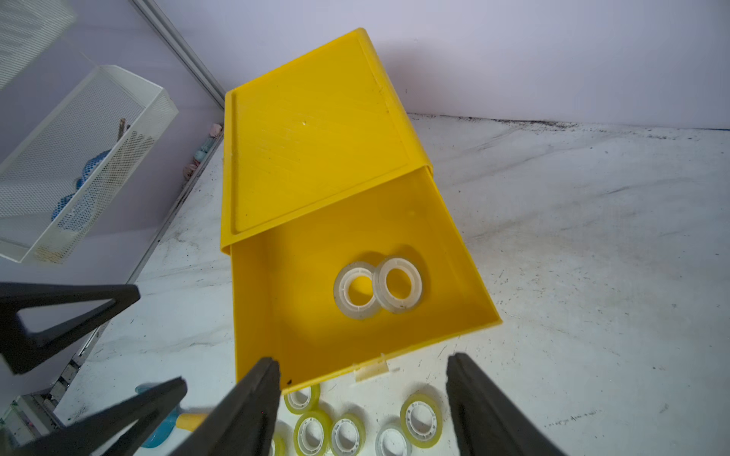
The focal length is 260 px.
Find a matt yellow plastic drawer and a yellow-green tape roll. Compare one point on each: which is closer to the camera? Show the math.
Matt yellow plastic drawer: pixel (333, 198), depth ≈ 20.5 cm
Yellow-green tape roll: pixel (422, 426), depth ≈ 31.2 cm
Compare the depths: 20.5 < 31.2
Closer: matt yellow plastic drawer
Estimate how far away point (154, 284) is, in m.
0.520
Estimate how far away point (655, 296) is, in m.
0.302
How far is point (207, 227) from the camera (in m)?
0.547
